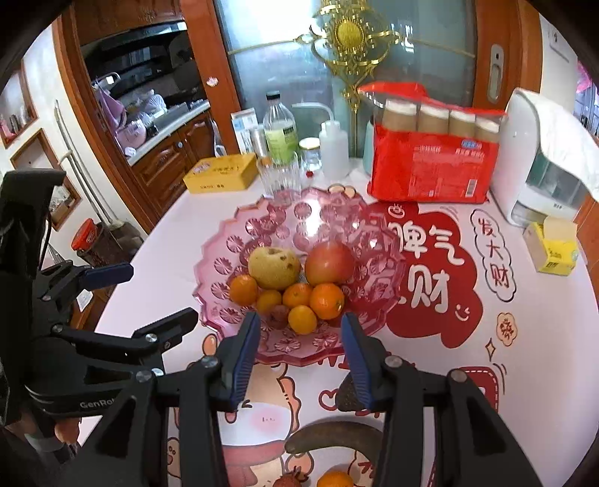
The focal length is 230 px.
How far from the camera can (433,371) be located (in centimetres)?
23.0

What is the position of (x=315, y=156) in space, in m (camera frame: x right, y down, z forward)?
(0.035, -0.236, 0.497)

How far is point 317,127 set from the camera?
0.509 metres

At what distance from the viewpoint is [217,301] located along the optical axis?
0.281m

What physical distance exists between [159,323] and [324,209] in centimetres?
30.2

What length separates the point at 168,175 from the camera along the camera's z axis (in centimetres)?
123.5

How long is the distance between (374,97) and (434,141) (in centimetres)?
12.6

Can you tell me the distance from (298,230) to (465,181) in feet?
1.150

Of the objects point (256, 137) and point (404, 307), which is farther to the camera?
point (256, 137)

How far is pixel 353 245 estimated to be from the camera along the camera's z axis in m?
0.337

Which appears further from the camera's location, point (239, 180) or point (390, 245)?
point (239, 180)

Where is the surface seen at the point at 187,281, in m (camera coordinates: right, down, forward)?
(-0.202, 0.041, 0.372)

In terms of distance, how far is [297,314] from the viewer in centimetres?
25.6

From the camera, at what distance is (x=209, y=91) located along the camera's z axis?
46.5 cm

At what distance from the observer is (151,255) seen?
431 millimetres

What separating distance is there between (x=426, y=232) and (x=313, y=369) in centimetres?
30.0

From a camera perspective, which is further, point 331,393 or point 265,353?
point 331,393

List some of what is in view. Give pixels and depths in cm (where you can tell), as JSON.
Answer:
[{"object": "pink glass fruit plate", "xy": [225, 244]}, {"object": "dark banana", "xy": [333, 436], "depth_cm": 18.4}, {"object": "reddish fruit", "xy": [290, 481]}]
